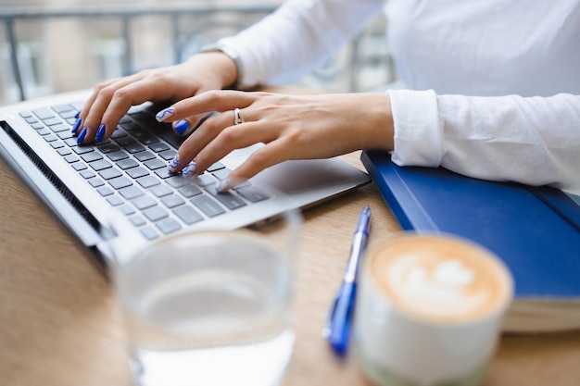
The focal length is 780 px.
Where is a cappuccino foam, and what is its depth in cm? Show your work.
Location: (439, 278)
Opposite edges: (369, 263), (510, 292)
Size in pixels = sqrt((510 - 369)**2 + (292 - 263)**2) = 144 px
Physical size ~ 8.5 cm
Depth = focal length * physical size / size in pixels = 780 * 8.5 / 144 = 46.0 cm
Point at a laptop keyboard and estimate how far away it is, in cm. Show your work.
Location: (141, 171)
Opposite edges: (20, 112), (243, 206)
Size in pixels = sqrt((243 - 20)**2 + (206 - 112)**2) = 242 px
Physical size ~ 20.0 cm
Depth = focal length * physical size / size in pixels = 780 * 20.0 / 242 = 64.5 cm
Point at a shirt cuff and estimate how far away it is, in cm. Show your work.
Location: (416, 128)
Opposite edges: (410, 91), (422, 166)
Size in pixels = sqrt((422 - 410)**2 + (166 - 91)**2) = 76 px
Physical size ~ 6.3 cm
Depth = focal length * physical size / size in pixels = 780 * 6.3 / 76 = 64.7 cm
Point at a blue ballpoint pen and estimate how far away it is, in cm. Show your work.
Location: (346, 290)
Opposite edges: (334, 349), (367, 206)
Size in pixels = sqrt((367 - 334)**2 + (349 - 206)**2) = 147 px
Physical size ~ 9.6 cm
Depth = focal length * physical size / size in pixels = 780 * 9.6 / 147 = 50.9 cm
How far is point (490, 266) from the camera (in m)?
0.467
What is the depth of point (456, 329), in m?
0.440
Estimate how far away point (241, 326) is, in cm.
46.4
